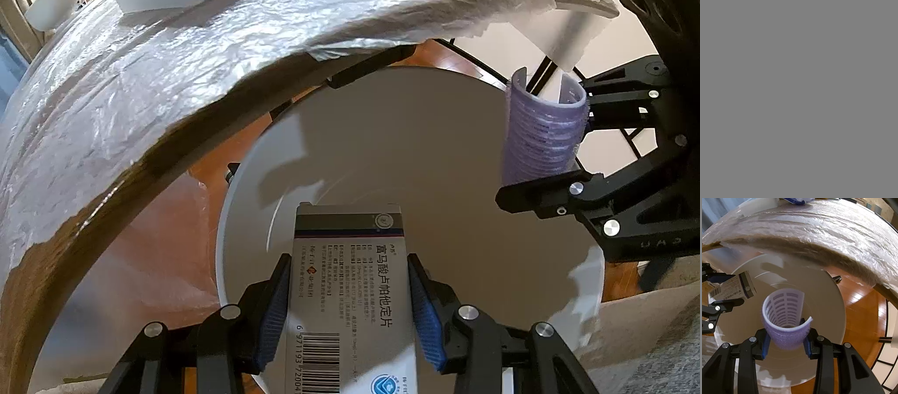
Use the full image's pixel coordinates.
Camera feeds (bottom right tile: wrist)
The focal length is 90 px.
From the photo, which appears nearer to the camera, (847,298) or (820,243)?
(820,243)

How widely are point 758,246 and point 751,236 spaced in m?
0.015

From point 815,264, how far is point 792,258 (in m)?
0.018

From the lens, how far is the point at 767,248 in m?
0.066

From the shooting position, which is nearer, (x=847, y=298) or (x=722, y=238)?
(x=722, y=238)

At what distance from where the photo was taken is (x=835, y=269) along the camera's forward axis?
0.199 ft

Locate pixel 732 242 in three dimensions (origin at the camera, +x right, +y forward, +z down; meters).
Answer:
(-0.070, 0.067, -0.060)

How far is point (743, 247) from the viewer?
70 millimetres

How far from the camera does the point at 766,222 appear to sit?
0.225ft

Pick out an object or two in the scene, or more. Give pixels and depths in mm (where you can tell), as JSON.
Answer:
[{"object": "bin", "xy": [821, 303]}, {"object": "hair roller", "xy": [786, 330], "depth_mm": 64}, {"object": "film-covered table", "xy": [821, 235]}, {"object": "medicine box", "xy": [730, 290], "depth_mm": 108}]

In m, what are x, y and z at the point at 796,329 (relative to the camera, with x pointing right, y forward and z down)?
(-0.002, 0.065, 0.025)

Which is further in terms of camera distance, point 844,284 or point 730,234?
point 844,284

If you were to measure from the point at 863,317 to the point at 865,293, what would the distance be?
0.316m

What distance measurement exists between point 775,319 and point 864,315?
1167 mm

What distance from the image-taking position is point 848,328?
892 millimetres

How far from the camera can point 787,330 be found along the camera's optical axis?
0.209 feet

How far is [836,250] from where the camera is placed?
0.052 metres

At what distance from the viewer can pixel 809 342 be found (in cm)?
7.5
